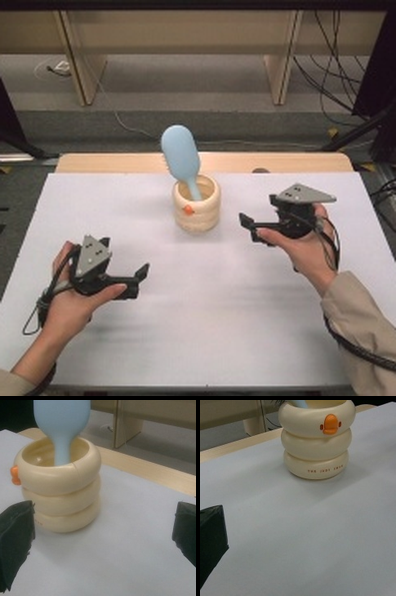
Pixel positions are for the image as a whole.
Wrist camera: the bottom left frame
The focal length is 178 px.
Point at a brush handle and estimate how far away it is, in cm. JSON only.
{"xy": [62, 428], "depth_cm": 21.5}
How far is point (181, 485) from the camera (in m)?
0.349
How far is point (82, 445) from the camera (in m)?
0.226
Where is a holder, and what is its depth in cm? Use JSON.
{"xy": [59, 492], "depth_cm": 18.7}
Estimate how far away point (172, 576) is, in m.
0.190
